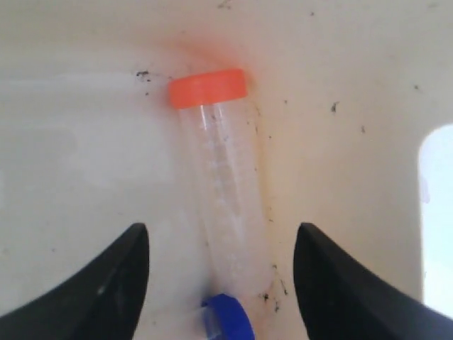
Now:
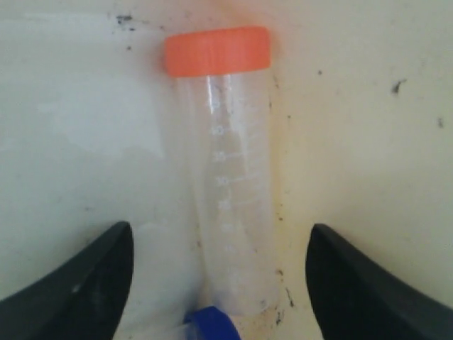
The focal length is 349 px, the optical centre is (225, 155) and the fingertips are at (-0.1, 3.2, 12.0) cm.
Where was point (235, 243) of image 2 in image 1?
[232, 237]
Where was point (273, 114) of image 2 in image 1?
[258, 136]
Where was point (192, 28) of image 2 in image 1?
[192, 75]
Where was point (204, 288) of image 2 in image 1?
[215, 281]
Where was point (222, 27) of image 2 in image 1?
[209, 71]
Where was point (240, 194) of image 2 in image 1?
[231, 194]
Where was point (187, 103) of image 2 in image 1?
[188, 127]
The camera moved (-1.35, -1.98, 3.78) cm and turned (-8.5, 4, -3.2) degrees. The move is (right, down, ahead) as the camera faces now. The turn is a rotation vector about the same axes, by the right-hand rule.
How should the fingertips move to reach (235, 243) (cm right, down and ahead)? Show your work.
In image 1: (232, 237)
Lens distortion: small
With the camera's turn undone = (232, 237) rotated by (8.5, -4, 3.2) degrees = (205, 183)
Parallax in y = 183 - 243 = -60 px
Pixels from centre = 183 - 155 = 28 px
Depth = (focal length * move down - pixels from centre * move ahead) / parallax = (349 * (-1.98) - 28 * 3.78) / (-60) = (-691.02 - 105.84) / (-60) = -796.86 / (-60) = 13.3 cm
Right of the camera = (x - centre x) * depth / focal length = (235 - 225) * 13.3 / 349 = 0.4 cm
Down from the camera = (y - centre y) * depth / focal length = (243 - 155) * 13.3 / 349 = 3.4 cm
From the fingertips = (right, down, depth) - fingertips = (0.4, 3.4, 13.3) - (-0.1, 3.2, 12.0) = (0.5, 0.2, 1.3) cm
Between the fingers? maybe
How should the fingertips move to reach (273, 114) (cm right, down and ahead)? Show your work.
In image 1: (258, 136)
Lens distortion: small
With the camera's turn undone = (258, 136) rotated by (8.5, -4, 3.2) degrees = (236, 85)
Parallax in x = 236 - 273 = -37 px
Pixels from centre = 236 - 225 = 11 px
Depth = (focal length * move right - pixels from centre * move ahead) / parallax = (349 * (-1.35) - 11 * 3.78) / (-37) = (-471.15 - 41.58) / (-37) = -512.73 / (-37) = 13.9 cm
Right of the camera = (x - centre x) * depth / focal length = (273 - 225) * 13.9 / 349 = 1.9 cm
Down from the camera = (y - centre y) * depth / focal length = (114 - 155) * 13.9 / 349 = -1.6 cm
From the fingertips = (right, down, depth) - fingertips = (1.9, -1.6, 13.9) - (-0.1, 3.2, 12.0) = (2.0, -4.8, 1.9) cm
Between the fingers? no
